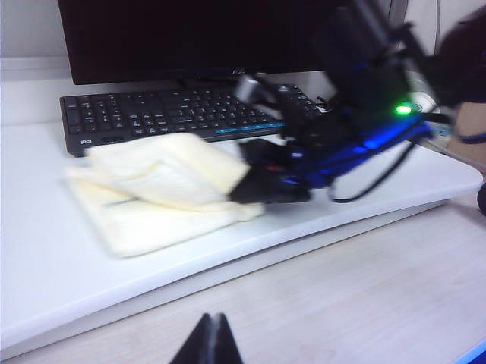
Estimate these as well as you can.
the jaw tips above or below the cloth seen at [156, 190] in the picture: below
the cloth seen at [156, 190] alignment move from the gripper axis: 0.086 m to the left; 0.093 m down
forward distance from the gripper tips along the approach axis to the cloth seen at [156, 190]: 0.230 m
